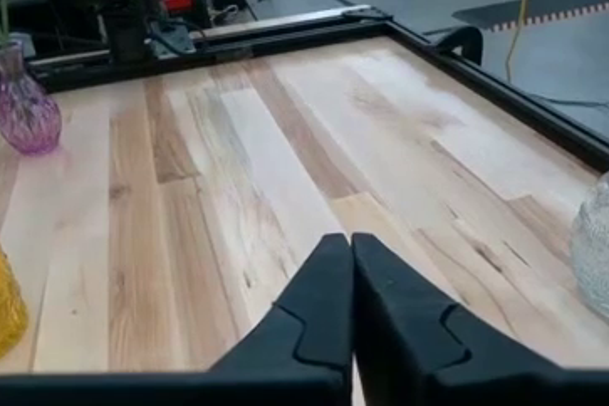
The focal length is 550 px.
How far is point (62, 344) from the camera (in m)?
0.34
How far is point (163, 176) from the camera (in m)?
0.50
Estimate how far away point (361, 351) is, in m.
0.09
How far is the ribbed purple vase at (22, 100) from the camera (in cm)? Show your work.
Physical size ~ 10.9 cm
Opposite edges: (4, 46), (40, 153)
Size in the image = sqrt((40 - 4)**2 + (153 - 46)**2) = 113 px
Depth = focal length * physical size / size in the image = 550 * 10.9 / 113 = 53.1 cm
